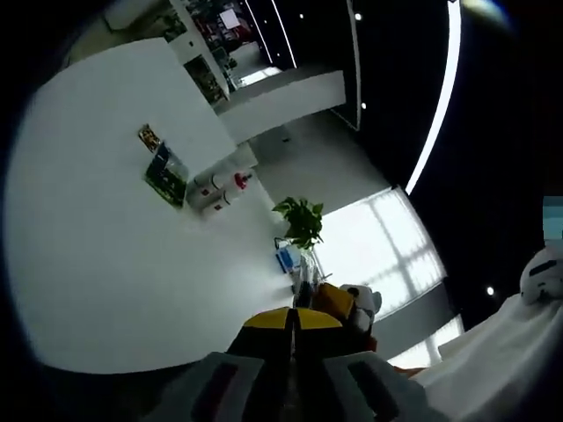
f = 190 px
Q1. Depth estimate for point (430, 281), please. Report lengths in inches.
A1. Roughly 81.1in

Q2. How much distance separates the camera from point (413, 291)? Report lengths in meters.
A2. Roughly 2.093m

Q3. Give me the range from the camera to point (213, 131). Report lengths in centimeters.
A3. Roughly 77.3cm

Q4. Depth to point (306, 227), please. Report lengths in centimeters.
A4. Roughly 123.6cm

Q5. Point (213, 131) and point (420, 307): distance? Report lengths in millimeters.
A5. Roughly 3030mm

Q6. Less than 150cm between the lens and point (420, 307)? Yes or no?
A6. No

